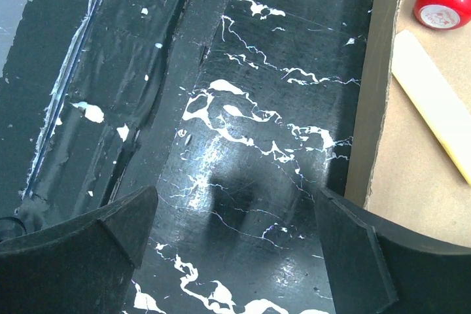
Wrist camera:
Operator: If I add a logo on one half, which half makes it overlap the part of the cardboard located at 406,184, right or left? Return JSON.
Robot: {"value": "right"}
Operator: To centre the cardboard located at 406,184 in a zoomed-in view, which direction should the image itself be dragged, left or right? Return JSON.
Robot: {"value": "left"}
